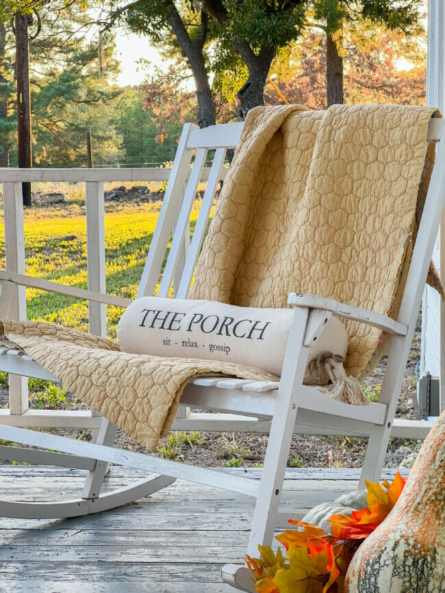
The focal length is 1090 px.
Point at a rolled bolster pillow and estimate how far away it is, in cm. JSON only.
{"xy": [218, 332], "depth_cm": 259.6}
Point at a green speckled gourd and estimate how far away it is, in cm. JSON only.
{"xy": [336, 509], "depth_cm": 216.3}
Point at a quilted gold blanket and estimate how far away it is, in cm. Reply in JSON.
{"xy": [320, 211], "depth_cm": 279.4}
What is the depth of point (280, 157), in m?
3.02
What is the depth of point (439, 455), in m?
1.88
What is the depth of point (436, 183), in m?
2.63
